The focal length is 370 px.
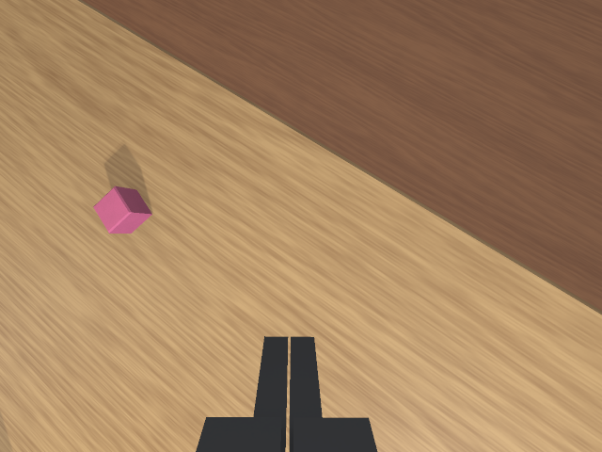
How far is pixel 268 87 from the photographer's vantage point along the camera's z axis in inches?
38.13

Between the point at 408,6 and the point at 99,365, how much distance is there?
96.0 centimetres

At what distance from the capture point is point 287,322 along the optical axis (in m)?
0.236

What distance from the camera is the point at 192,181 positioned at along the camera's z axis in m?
0.258

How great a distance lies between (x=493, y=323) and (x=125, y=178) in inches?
10.38

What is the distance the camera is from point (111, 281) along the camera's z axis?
0.902ft

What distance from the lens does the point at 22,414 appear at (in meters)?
0.296

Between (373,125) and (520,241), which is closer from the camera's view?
(520,241)

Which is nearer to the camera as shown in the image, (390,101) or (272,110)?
(390,101)

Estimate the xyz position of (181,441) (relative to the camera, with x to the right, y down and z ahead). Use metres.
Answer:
(-0.084, 0.150, 0.255)

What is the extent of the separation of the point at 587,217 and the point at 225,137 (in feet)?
2.712

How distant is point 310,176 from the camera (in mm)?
234

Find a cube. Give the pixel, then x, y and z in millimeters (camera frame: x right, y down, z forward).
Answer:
[122, 210], at (-120, -10, 246)

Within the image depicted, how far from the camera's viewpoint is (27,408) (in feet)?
0.966

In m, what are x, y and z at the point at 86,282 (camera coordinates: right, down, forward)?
(-0.165, 0.044, 0.281)

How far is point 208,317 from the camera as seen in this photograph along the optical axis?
0.252m

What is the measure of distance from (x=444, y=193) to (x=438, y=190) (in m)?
0.014

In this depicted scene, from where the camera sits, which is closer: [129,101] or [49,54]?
[129,101]
